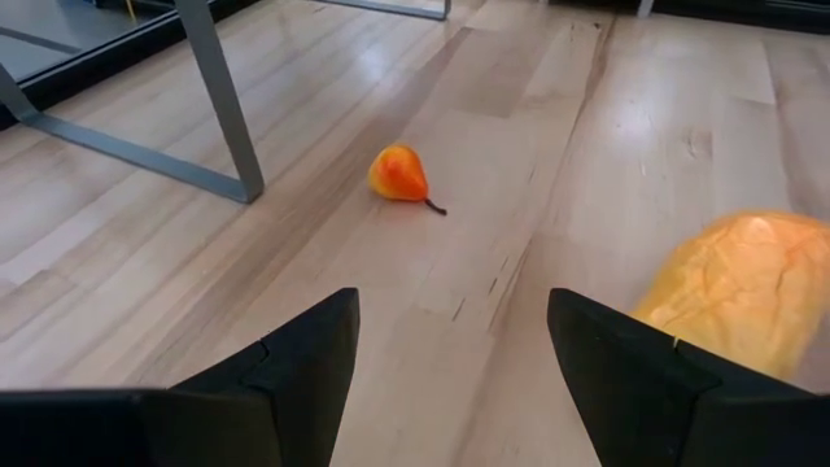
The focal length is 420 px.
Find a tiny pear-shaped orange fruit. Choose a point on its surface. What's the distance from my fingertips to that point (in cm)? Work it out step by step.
Where the fingertips would meet: pixel (457, 311), depth ≈ 11.0 cm
Tiny pear-shaped orange fruit: pixel (398, 174), depth ≈ 23.9 cm
Ahead = object depth − fingertip depth = 23.9 − 11.0 = 12.9 cm
Right of the fingertips ≈ -2.1 cm
Down from the fingertips ≈ -5.5 cm
Total distance = √(ahead² + right² + down²) = √(12.9² + (-2.1)² + (-5.5)²) = 14.2 cm
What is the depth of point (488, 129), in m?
0.31
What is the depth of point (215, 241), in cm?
23.4
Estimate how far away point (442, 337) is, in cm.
19.3
